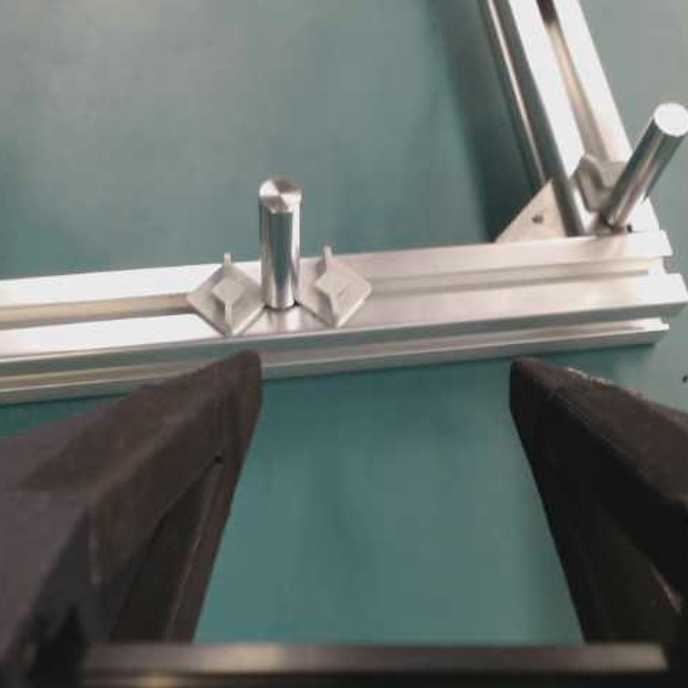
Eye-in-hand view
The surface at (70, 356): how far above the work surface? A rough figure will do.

3 cm

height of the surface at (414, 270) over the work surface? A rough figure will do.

3 cm

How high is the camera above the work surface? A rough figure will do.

29 cm

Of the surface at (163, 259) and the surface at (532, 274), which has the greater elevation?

the surface at (532, 274)

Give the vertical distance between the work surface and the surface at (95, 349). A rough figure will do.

3 cm

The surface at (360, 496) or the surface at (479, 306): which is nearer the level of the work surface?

the surface at (360, 496)

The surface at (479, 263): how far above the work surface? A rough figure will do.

3 cm

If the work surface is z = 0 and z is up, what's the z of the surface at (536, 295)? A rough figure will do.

3 cm

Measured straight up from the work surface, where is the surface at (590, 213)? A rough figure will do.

3 cm

